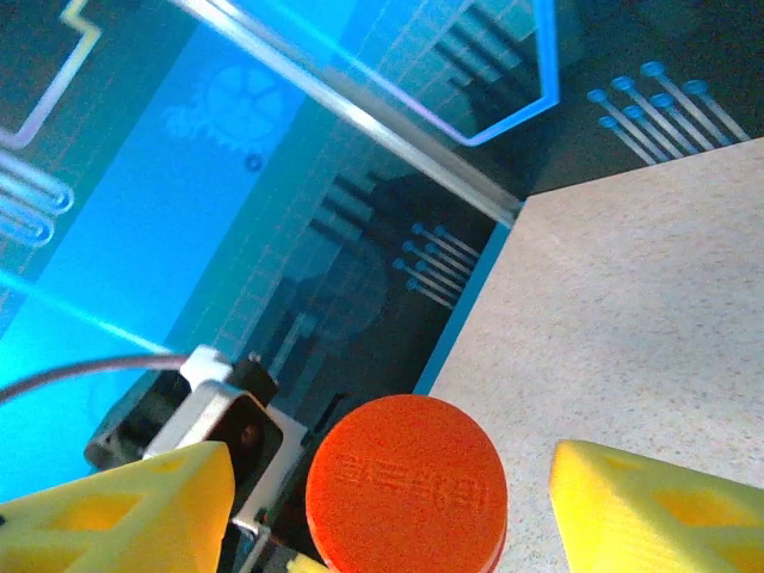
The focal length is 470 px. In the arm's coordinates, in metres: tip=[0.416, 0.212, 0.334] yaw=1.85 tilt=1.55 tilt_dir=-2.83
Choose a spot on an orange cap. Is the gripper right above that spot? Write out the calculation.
Orange cap: at (406, 484)
Spot straight below the gripper: (512, 526)
Offset right in the image ≈ -0.015 m
Offset up in the image ≈ 0.012 m
Image right, in the arm's axes = (cos(yaw), sin(yaw)) = (cos(1.85), sin(1.85)) = (-0.276, 0.961)
Image up, in the arm's axes = (-sin(yaw), cos(yaw)) = (-0.961, -0.276)
Move = offset right × image right + offset up × image up = -0.015 × (-0.276, 0.961) + 0.012 × (-0.961, -0.276) = (-0.007, -0.018) m
Goal = tip + move = (0.416, 0.212) + (-0.007, -0.018) = (0.409, 0.194) m
Distance to move = √((-0.007)² + (-0.018)²) = 0.019 m
Lined up (within 0.02 m)? 0.019 < 0.02, so yes
